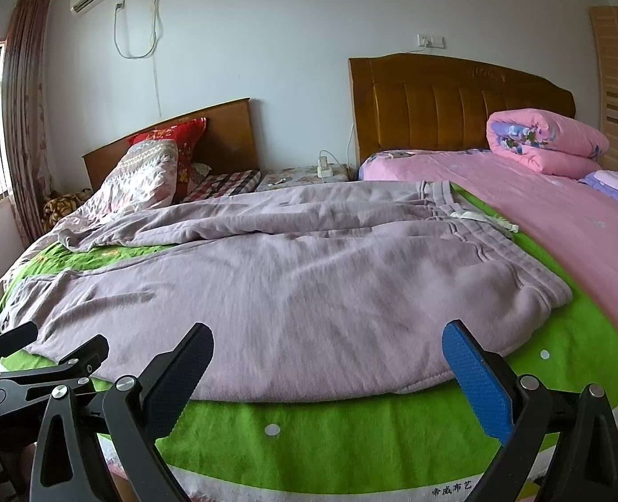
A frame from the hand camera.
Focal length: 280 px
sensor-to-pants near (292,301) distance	25.5 cm
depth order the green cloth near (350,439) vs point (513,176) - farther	point (513,176)
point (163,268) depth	36.1 cm
